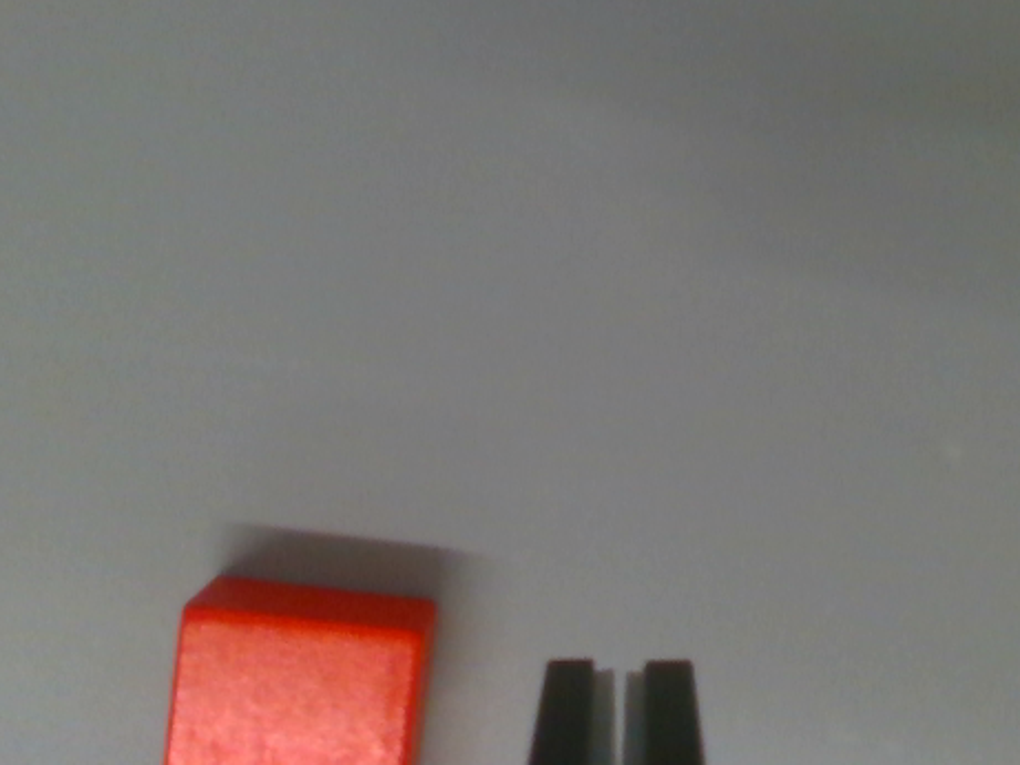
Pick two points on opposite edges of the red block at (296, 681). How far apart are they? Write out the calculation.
Actual size ≈ 4.4 cm
Edge pixels: (177, 668), (421, 696)
Size in the image = √((421 − 177)² + (696 − 668)²) = 246 px
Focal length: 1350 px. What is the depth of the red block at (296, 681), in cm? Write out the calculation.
Distance from the camera = focal length × actual size ÷ size in the image = 1350 × 4.4 ÷ 246 = 24.1 cm
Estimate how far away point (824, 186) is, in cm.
26.7
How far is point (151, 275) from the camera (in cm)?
26.6
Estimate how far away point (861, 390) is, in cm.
26.8
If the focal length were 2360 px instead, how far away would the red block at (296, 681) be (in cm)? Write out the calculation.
Distance from the camera = focal length × actual size ÷ size in the image = 2360 × 4.4 ÷ 246 = 42.2 cm
